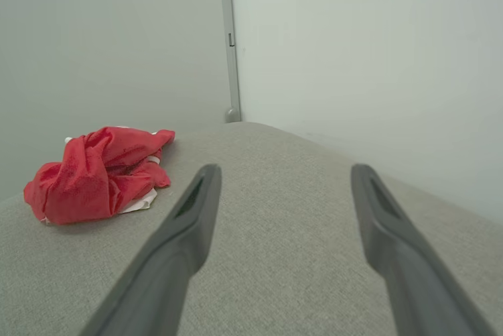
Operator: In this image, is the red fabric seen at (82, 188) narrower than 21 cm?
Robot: yes
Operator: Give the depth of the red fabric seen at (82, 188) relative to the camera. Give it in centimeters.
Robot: 33.5 cm
